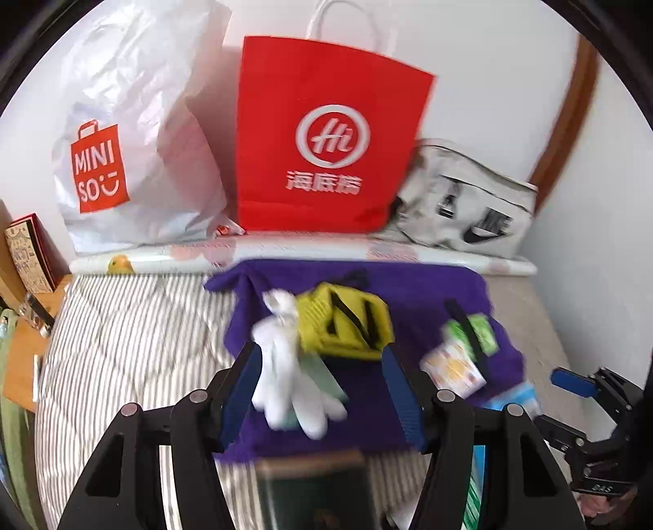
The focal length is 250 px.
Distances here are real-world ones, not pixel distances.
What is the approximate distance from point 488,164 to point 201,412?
48.4 cm

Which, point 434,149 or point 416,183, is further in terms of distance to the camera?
point 416,183

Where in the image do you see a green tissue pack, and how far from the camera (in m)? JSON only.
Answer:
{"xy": [485, 336], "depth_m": 0.273}

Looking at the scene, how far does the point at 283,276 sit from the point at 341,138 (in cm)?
17.8

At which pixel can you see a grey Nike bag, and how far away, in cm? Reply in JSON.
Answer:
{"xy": [465, 204], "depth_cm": 34.5}

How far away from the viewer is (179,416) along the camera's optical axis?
61 millimetres

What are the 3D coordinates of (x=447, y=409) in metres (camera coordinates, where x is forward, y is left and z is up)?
(0.068, -0.042, -0.042)

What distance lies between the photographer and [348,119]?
0.243 metres

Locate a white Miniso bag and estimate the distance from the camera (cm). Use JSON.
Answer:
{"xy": [135, 155], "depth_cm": 16.8}

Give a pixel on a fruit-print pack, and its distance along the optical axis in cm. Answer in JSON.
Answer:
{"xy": [453, 371], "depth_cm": 24.7}

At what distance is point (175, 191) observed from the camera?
0.745ft

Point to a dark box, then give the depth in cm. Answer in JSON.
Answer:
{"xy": [314, 489], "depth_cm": 12.6}

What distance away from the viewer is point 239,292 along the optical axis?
24.8 centimetres

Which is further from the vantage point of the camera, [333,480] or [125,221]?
[125,221]

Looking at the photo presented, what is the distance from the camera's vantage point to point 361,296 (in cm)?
27.2

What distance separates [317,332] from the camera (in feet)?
0.703

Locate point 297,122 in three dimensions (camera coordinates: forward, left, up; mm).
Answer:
(239, 28, 181)

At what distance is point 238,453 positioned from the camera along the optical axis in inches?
5.88

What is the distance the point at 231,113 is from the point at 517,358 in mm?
497

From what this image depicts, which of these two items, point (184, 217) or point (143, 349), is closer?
point (143, 349)

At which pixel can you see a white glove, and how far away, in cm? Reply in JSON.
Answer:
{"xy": [286, 379], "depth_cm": 18.7}

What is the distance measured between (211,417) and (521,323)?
1.653 feet

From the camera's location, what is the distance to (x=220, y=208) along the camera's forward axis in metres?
0.313
